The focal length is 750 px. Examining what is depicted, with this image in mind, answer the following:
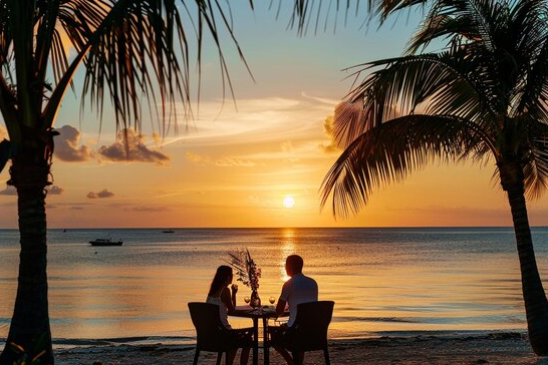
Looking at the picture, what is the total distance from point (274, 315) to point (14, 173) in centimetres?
390

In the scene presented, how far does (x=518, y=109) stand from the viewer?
9.70 m

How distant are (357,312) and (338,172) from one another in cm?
1293

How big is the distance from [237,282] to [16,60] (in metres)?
32.2

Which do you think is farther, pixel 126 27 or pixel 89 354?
pixel 89 354

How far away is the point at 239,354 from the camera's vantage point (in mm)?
11887

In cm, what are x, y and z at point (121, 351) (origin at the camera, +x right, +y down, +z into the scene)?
(-264, 294, 1298)

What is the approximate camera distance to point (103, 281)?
132 ft

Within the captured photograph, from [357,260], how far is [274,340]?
197 ft

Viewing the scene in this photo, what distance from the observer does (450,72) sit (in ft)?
30.9

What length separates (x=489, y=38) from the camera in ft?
32.4

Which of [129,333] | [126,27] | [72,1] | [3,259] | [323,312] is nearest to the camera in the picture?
[126,27]

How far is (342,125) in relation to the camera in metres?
10.6

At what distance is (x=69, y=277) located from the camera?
4446 centimetres

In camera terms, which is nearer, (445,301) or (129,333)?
(129,333)

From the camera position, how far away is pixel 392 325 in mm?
19443

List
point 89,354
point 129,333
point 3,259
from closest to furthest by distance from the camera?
point 89,354, point 129,333, point 3,259

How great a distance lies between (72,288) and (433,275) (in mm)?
20365

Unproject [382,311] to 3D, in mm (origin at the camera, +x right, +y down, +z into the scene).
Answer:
(3361, 3981, 23069)

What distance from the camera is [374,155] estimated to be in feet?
34.0

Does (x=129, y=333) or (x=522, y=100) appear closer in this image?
(x=522, y=100)

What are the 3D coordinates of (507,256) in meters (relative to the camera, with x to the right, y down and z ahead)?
(23.09, 7.30, 73.99)

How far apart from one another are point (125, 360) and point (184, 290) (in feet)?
73.2
